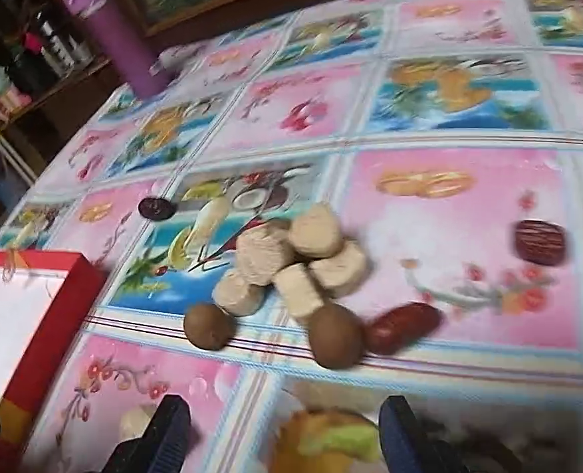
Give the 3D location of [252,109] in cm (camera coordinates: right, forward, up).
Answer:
(-3.5, 36.7, 11.9)

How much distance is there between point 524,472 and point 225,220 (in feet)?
0.71

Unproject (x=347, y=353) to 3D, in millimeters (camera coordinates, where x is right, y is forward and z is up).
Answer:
(21, 148, -44)

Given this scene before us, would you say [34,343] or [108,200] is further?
[108,200]

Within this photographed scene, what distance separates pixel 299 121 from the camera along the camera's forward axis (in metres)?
0.32

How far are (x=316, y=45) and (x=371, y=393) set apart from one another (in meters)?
0.41

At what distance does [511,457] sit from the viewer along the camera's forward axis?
110 millimetres

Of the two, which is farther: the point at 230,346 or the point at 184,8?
the point at 184,8

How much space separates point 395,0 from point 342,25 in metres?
0.08

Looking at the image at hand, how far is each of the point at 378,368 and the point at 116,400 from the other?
13.8 cm

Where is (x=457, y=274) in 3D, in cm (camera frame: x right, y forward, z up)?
(7.4, 17.2, -1.5)

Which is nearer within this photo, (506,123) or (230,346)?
(230,346)

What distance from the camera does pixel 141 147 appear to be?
1.374 feet

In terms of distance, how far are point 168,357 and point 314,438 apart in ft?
0.31

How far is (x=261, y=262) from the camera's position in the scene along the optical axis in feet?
0.59

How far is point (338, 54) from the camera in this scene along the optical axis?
0.39m

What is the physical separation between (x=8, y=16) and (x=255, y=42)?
207.6 centimetres

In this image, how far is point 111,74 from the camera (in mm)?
1389

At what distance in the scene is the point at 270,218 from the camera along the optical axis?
24.5cm

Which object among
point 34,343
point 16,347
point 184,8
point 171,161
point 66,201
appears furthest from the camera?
point 184,8

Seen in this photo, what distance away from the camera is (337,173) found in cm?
25.0

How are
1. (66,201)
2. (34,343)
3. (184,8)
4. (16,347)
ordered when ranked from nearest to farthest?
(34,343) < (16,347) < (66,201) < (184,8)

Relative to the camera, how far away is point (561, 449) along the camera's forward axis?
0.342 feet
